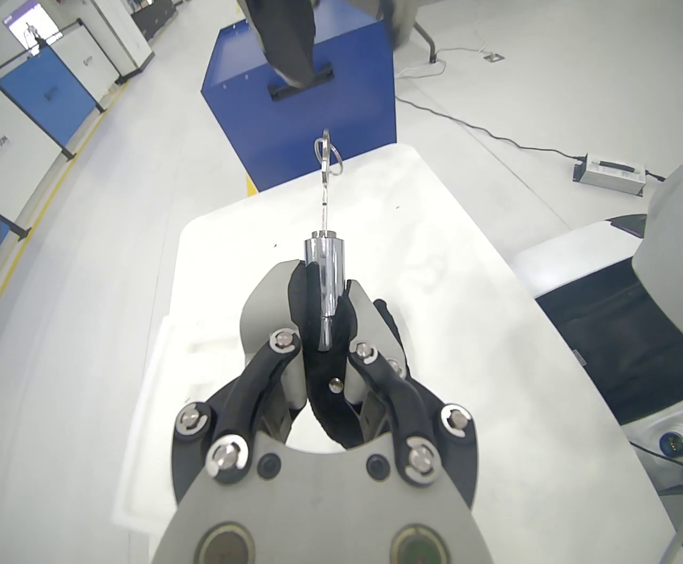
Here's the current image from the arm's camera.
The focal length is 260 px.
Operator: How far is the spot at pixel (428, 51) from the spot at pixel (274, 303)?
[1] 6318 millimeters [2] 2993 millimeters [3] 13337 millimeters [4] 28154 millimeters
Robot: [2]
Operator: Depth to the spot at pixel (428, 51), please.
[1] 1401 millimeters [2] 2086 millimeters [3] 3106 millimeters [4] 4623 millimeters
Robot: [2]
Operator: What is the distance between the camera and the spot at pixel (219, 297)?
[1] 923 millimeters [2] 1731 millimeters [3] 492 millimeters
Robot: [3]
